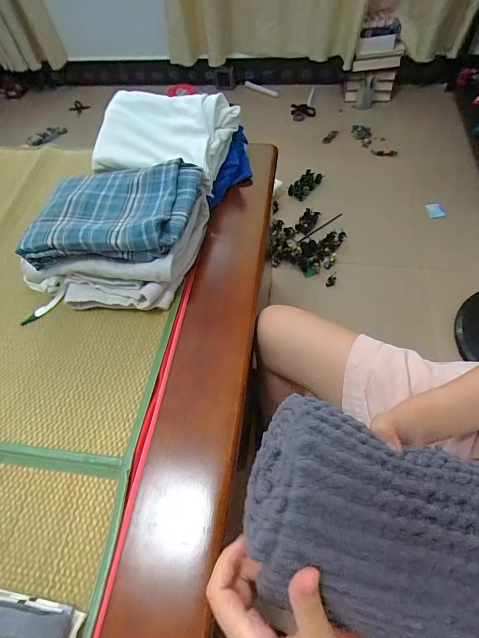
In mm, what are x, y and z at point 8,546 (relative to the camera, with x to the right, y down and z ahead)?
(-303, 299, 456)

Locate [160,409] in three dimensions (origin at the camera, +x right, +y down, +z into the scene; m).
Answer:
(-0.114, 0.130, 0.500)

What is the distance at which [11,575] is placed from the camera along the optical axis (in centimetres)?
43.9

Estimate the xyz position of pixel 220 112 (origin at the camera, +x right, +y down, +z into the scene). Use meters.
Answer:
(-0.037, -0.397, 0.667)

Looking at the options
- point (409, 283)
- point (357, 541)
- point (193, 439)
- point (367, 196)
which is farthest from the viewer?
point (367, 196)

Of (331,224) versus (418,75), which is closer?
(331,224)

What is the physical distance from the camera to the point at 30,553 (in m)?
0.450

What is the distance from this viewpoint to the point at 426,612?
20.9cm

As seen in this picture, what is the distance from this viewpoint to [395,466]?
0.763 ft

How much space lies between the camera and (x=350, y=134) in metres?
1.484

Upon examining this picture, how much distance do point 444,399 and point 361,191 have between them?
4.340 feet

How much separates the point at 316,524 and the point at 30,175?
998mm

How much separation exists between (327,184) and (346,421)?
136.3cm

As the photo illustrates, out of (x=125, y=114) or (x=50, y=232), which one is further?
(x=125, y=114)

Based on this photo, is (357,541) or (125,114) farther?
(125,114)

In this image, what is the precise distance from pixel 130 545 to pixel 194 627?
111 millimetres

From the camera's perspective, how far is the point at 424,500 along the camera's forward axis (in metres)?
0.223

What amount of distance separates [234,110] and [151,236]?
313mm

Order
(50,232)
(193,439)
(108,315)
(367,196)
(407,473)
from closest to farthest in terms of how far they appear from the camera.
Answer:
1. (407,473)
2. (193,439)
3. (50,232)
4. (108,315)
5. (367,196)

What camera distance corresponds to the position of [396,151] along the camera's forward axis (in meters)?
1.481

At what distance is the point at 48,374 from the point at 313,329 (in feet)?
1.447

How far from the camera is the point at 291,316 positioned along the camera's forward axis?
557mm

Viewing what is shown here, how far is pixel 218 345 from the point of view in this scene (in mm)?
552
